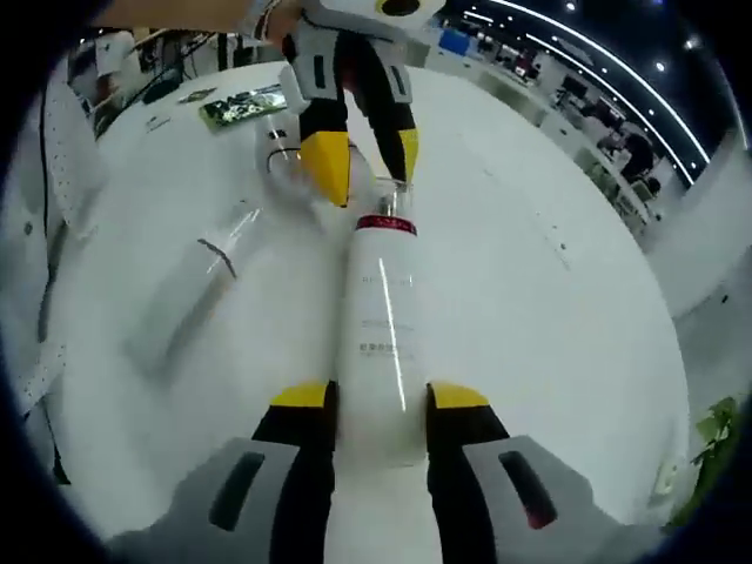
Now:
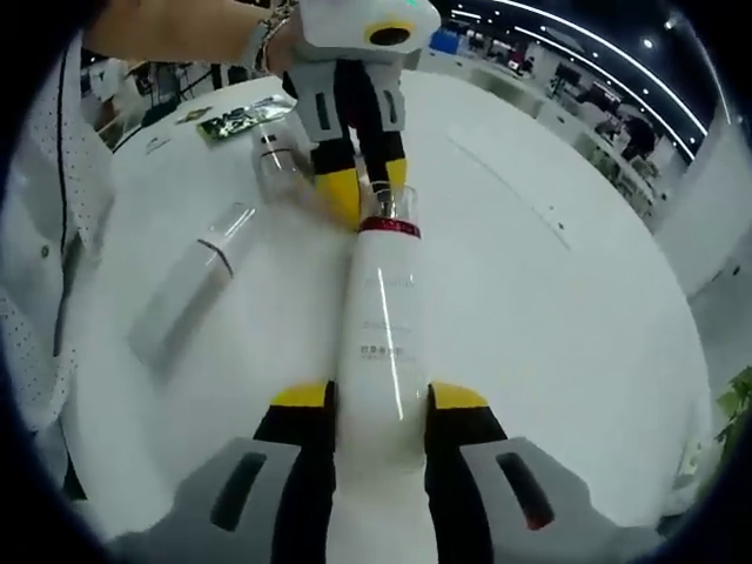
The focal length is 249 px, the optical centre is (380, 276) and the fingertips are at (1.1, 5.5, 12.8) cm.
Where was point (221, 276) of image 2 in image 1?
[224, 281]
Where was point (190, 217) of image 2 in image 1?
[191, 213]
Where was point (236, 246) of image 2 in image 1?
[241, 248]
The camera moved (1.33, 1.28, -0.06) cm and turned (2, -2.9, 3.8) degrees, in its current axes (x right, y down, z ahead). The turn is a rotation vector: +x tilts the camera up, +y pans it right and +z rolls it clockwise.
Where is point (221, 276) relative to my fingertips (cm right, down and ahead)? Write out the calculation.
In image 1: (224, 281)
Lens distortion: significant, but it mostly cancels in the depth
With the camera's turn undone = (224, 281) rotated by (-2, 2.9, -3.8) degrees = (242, 299)
Parallax in y = 299 - 276 = 23 px
Pixels from centre = 299 - 276 = 23 px
Depth = (focal length * move down - pixels from centre * move ahead) / parallax = (249 * 1.28 - 23 * (-0.06)) / 23 = (318.72 - (-1.38)) / 23 = 320.1 / 23 = 13.9 cm
Right of the camera ≈ -10.4 cm
Down from the camera ≈ 0.0 cm
Offset = (right, down, depth) - fingertips = (-10.4, 0.0, 13.9) - (1.1, 5.5, 12.8) = (-11.5, -5.5, 1.1) cm
Between the fingers? no
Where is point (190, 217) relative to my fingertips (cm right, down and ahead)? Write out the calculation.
In image 1: (191, 213)
Lens distortion: too large to triangulate
Estimated depth ≈ 17.2 cm
Right of the camera ≈ -17.1 cm
Down from the camera ≈ -5.3 cm
Offset = (right, down, depth) - fingertips = (-17.1, -5.3, 17.2) - (1.1, 5.5, 12.8) = (-18.2, -10.8, 4.4) cm
Between the fingers? no
